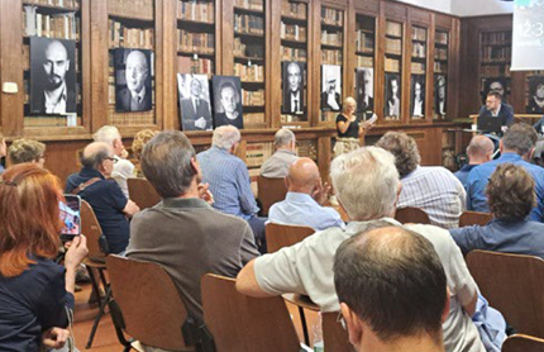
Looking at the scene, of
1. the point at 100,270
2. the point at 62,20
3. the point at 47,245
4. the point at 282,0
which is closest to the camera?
the point at 47,245

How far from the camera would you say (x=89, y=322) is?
16.3ft

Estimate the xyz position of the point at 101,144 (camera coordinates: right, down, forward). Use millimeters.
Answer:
(-1192, -219, 5238)

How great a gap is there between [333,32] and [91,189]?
7303 mm

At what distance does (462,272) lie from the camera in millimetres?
2019

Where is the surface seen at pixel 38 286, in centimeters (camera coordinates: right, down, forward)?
(-70, 33, 225)

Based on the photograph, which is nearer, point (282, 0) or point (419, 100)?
point (282, 0)

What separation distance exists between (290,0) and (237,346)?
330 inches

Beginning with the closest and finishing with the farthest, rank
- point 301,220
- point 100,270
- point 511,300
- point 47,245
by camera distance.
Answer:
1. point 47,245
2. point 511,300
3. point 301,220
4. point 100,270

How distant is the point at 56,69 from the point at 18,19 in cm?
60

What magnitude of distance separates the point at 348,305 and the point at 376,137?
11249mm

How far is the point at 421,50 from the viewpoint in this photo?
1338cm

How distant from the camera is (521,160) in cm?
475

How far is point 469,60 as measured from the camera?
14.2 meters

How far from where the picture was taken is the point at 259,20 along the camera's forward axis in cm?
994

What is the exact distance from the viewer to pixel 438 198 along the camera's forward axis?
4234 millimetres

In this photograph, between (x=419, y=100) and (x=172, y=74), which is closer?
(x=172, y=74)

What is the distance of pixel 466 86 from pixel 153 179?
477 inches

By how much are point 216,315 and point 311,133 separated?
8.16 m

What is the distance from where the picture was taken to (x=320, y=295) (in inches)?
89.3

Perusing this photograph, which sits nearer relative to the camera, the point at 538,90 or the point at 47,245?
the point at 47,245

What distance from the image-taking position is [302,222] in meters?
3.85

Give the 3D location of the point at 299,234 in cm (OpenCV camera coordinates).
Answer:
(14, 30, 362)
